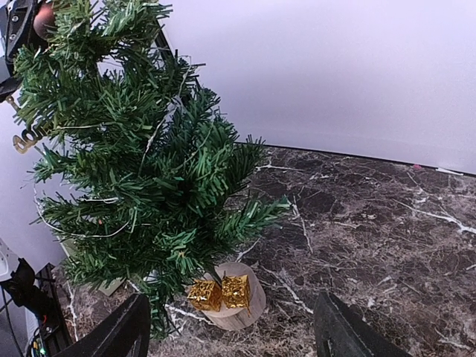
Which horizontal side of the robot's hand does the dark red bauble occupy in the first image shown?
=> left
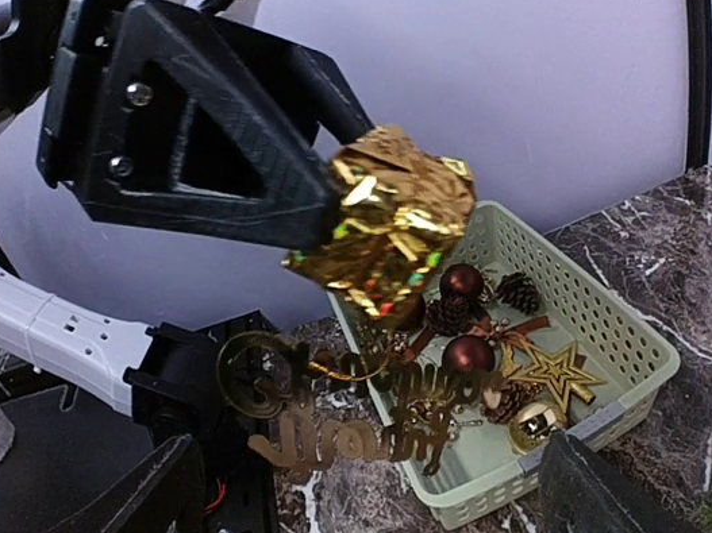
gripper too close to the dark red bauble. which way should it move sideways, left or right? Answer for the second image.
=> left
